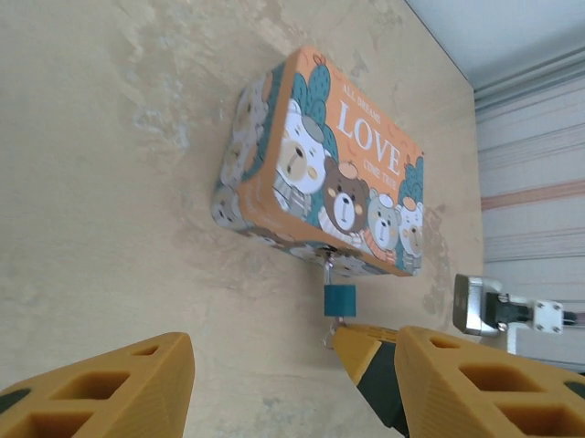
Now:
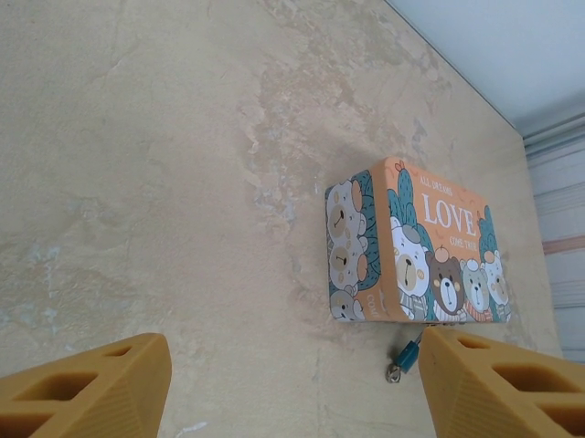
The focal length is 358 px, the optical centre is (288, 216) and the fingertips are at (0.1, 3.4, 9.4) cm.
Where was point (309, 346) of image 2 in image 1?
[198, 293]
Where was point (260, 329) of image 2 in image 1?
[130, 273]
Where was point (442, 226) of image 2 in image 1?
[358, 145]
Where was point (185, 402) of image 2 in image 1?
[12, 359]
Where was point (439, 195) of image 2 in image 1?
[363, 114]
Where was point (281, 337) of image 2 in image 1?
[161, 282]
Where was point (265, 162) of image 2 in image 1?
[152, 75]
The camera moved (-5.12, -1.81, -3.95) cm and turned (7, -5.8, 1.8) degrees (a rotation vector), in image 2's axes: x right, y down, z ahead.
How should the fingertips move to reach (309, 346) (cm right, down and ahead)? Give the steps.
Same point in image 1: (198, 293)
Lens distortion: small
Corrected for the turn = (198, 293) rotated by (-7, 5.8, -1.8) degrees = (236, 341)
Shift in x = 236 - 309 = -73 px
Pixels from centre = 236 - 288 = -52 px
Depth = (focal length * move right - pixels from centre * move ahead) / shift = (358 * (-5.12) - (-52) * (-3.95)) / (-73) = (-1832.96 - 205.4) / (-73) = -2038.36 / (-73) = 27.9 cm
Right of the camera = (x - centre x) * depth / focal length = (309 - 288) * 27.9 / 358 = 1.6 cm
Down from the camera = (y - centre y) * depth / focal length = (346 - 216) * 27.9 / 358 = 10.1 cm
Offset = (right, down, depth) - fingertips = (1.6, 10.1, 27.9) - (0.1, 3.4, 9.4) = (1.5, 6.7, 18.5) cm
Between the fingers? no
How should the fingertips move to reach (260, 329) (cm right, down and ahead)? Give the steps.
Same point in image 1: (130, 273)
Lens distortion: small
Corrected for the turn = (130, 273) rotated by (-7, 5.8, -1.8) degrees = (170, 320)
Shift in x = 170 - 260 = -90 px
Pixels from centre = 170 - 288 = -118 px
Depth = (focal length * move right - pixels from centre * move ahead) / shift = (358 * (-5.12) - (-118) * (-3.95)) / (-90) = (-1832.96 - 466.1) / (-90) = -2299.06 / (-90) = 25.5 cm
Right of the camera ~ -2.1 cm
Down from the camera ~ 8.2 cm
Offset = (right, down, depth) - fingertips = (-2.1, 8.2, 25.5) - (0.1, 3.4, 9.4) = (-2.2, 4.8, 16.1) cm
Between the fingers? no
